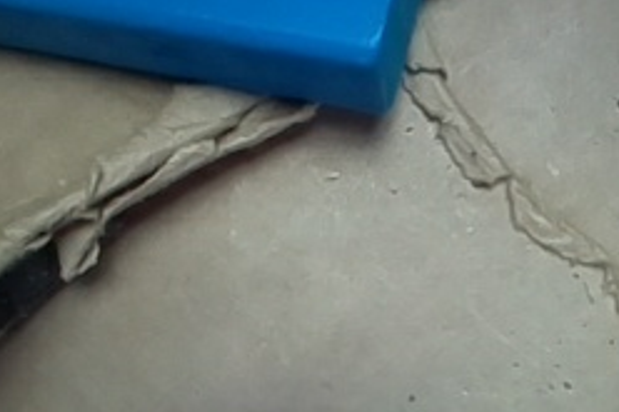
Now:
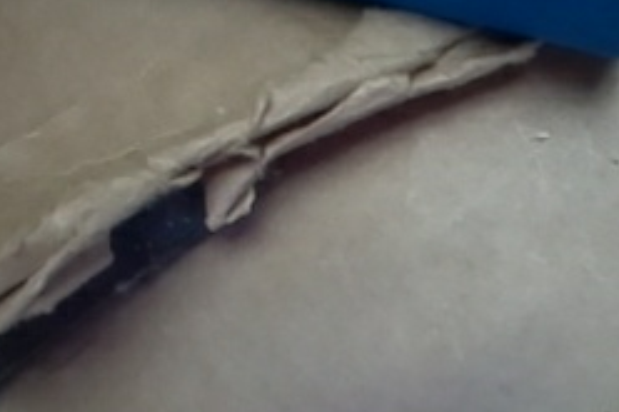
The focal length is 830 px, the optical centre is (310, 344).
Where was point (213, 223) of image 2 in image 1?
[67, 275]
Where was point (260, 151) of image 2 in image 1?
[98, 213]
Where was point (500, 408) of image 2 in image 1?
[323, 401]
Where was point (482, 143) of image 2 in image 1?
[286, 186]
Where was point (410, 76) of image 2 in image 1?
[216, 140]
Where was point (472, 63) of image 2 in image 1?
[266, 125]
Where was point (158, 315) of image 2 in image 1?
[31, 356]
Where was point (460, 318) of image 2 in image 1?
[283, 331]
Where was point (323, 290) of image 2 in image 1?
[168, 320]
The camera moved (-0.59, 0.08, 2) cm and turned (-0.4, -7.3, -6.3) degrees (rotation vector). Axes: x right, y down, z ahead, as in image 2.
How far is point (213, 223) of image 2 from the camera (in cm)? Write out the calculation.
Same point in image 1: (67, 275)
Lens distortion: small
Without the rotation = (67, 275) rotated by (0.4, 7.3, 6.3) degrees = (187, 251)
Disparity in y = 251 - 223 = 28 px
Pixels from centre = 251 - 344 = -93 px
Depth = (focal length * move down - pixels from centre * move ahead) / disparity = (830 * 0.08 - (-93) * 2) / 28 = (66.4 - (-186)) / 28 = 252.4 / 28 = 9.0 cm
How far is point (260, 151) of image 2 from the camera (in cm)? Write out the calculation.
Same point in image 1: (98, 213)
Lens distortion: small
Without the rotation = (98, 213) rotated by (0.4, 7.3, 6.3) degrees = (223, 194)
Disparity in y = 194 - 151 = 43 px
Pixels from centre = 194 - 344 = -150 px
Depth = (focal length * move down - pixels from centre * move ahead) / disparity = (830 * 0.08 - (-150) * 2) / 43 = (66.4 - (-300)) / 43 = 366.4 / 43 = 8.5 cm
